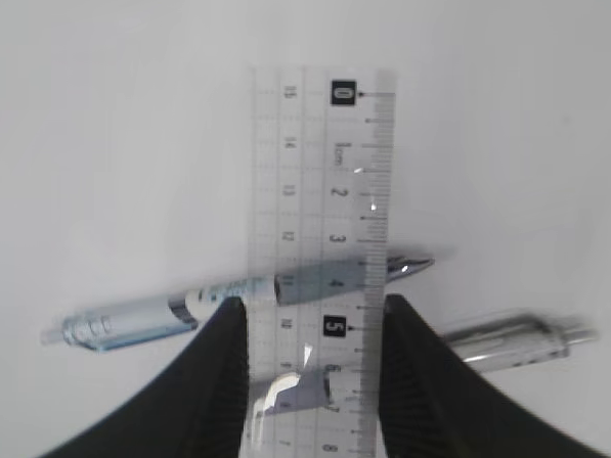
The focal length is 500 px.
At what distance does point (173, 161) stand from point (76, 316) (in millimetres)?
69

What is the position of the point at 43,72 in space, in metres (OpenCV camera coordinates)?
(-0.090, -0.054, 0.174)

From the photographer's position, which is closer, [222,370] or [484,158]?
[222,370]

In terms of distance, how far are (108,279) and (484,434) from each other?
156 mm

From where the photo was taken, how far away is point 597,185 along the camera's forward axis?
0.159 metres

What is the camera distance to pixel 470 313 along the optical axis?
0.176 meters

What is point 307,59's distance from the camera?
16.0 centimetres

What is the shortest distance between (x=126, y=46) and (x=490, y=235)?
0.450ft

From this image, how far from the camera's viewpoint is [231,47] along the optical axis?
0.534 feet

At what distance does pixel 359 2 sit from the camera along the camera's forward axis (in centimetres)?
15.4

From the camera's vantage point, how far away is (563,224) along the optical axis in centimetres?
16.4

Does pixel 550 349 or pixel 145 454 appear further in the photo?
pixel 550 349

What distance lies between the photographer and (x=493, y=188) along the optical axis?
16.4 cm

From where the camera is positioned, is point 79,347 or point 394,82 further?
point 79,347

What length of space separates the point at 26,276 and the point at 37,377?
1.65 inches

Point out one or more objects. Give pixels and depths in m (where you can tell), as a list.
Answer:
- blue pen (513, 337): 0.176 m
- grey pen (260, 289): 0.173 m
- ruler (318, 236)

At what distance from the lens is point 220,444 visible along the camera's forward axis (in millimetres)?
84

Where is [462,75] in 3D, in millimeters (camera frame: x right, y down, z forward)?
(49, -48, 156)
